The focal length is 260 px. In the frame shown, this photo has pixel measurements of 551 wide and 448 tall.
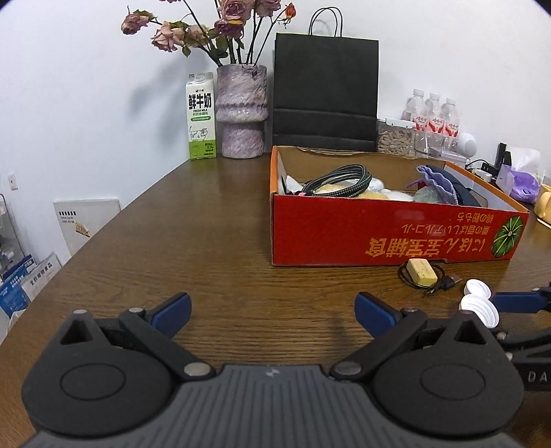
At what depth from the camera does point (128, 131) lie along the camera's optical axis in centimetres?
70.7

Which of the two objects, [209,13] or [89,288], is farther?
[209,13]

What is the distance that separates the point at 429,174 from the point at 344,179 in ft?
0.372

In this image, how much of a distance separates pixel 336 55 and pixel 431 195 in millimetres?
433

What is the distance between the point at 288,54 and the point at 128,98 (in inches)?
20.74

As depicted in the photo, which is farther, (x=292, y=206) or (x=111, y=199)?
(x=111, y=199)

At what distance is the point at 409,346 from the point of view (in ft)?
0.245

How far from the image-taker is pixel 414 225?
20.9cm

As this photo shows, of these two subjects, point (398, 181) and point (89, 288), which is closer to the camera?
point (89, 288)

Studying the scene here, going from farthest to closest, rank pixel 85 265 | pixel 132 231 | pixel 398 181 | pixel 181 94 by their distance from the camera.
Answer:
1. pixel 181 94
2. pixel 398 181
3. pixel 132 231
4. pixel 85 265

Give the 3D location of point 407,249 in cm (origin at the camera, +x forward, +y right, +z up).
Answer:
(22.3, 12.8, -1.8)

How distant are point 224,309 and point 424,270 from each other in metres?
0.183

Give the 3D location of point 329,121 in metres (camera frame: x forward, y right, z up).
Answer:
(0.568, 0.134, 0.261)

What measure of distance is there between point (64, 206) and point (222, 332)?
1125mm

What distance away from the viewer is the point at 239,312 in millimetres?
191

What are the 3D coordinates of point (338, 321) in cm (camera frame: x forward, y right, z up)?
(18.1, 4.9, -6.8)

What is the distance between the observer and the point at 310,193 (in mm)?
269

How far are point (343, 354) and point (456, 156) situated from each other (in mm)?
658

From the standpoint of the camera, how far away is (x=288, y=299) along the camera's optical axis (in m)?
0.203

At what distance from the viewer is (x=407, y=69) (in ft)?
1.853

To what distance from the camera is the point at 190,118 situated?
1.929 ft

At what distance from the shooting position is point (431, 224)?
0.683ft

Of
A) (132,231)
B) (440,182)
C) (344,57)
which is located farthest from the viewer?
(344,57)
